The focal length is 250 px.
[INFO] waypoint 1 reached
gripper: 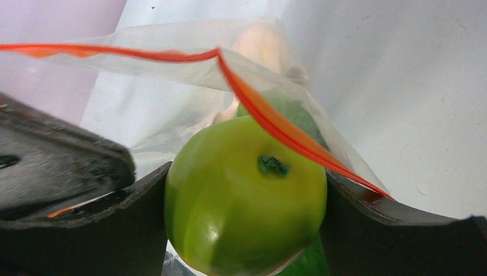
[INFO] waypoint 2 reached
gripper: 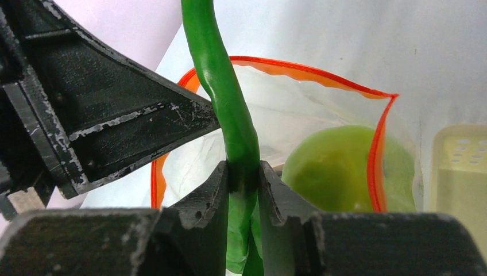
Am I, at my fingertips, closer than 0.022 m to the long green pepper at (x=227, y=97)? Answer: No.
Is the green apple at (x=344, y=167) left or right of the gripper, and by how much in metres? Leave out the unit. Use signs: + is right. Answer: +0.068
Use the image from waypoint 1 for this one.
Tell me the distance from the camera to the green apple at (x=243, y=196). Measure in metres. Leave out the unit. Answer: 0.089
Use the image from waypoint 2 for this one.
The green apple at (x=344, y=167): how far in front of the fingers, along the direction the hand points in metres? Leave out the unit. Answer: 0.010
